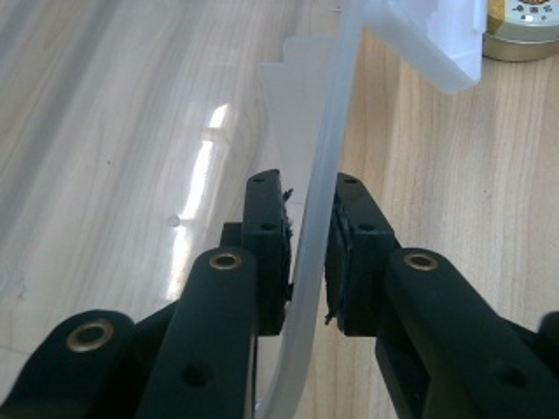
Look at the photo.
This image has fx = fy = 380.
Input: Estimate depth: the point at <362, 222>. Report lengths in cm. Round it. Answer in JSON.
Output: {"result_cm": 8}
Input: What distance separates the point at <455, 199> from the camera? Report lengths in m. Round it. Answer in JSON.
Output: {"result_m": 0.17}
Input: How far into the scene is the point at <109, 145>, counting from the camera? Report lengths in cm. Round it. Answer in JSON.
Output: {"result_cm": 20}
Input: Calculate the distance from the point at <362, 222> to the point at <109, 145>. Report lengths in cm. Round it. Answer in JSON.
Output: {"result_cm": 17}
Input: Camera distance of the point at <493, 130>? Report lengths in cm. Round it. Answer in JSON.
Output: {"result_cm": 18}
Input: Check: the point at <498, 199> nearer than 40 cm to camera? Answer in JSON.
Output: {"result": true}
